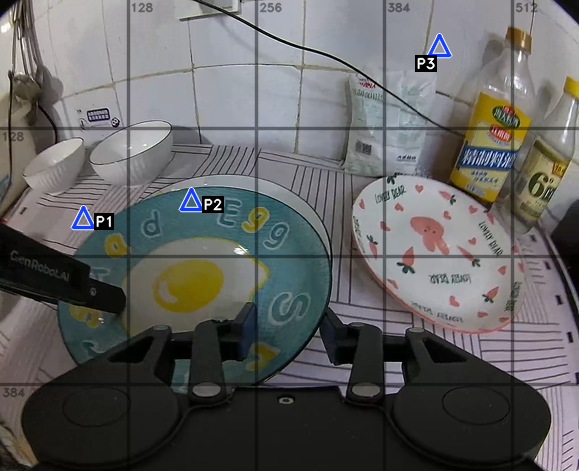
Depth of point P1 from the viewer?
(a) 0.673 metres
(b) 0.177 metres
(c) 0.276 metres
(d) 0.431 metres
c
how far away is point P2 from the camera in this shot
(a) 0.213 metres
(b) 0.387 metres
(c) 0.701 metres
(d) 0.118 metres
a
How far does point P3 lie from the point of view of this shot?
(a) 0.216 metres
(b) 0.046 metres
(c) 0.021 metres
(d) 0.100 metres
a
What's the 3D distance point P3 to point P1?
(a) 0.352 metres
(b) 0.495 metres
b
